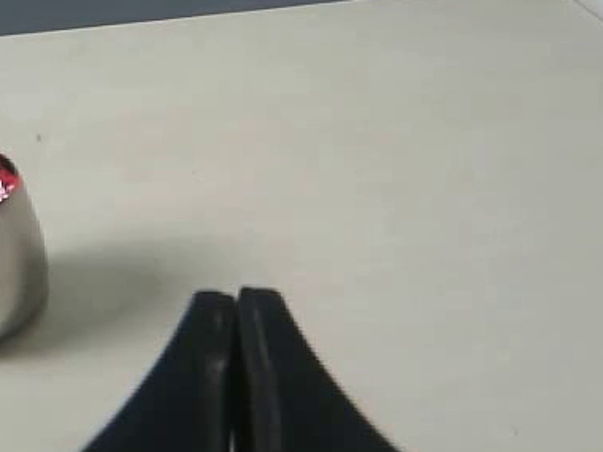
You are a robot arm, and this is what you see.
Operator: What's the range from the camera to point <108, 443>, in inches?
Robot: Point <108, 443> sits about 3.0 inches away.
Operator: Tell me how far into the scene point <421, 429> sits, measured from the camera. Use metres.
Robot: Roughly 0.335 metres.
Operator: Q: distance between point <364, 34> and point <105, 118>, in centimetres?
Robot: About 22.4 centimetres, straight-line.
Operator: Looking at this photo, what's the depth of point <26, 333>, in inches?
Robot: Close to 14.7 inches.
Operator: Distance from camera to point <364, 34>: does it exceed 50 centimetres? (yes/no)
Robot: Yes
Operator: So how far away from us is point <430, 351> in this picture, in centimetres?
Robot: Maybe 36.7 centimetres.
